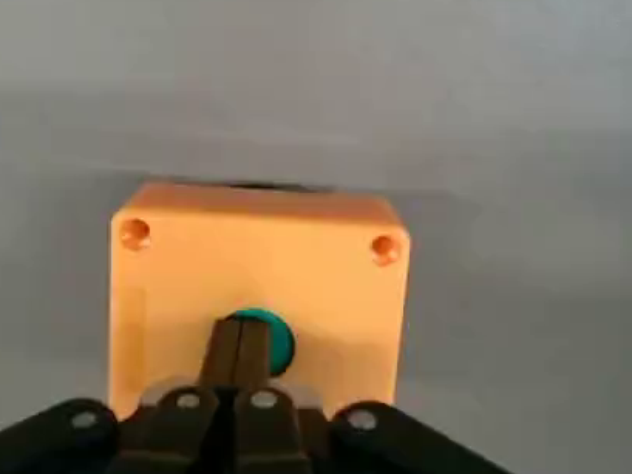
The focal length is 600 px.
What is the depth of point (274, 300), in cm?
16.9
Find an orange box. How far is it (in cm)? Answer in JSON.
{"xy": [203, 253], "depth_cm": 16.8}
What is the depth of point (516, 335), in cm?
24.3
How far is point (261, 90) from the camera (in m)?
0.229
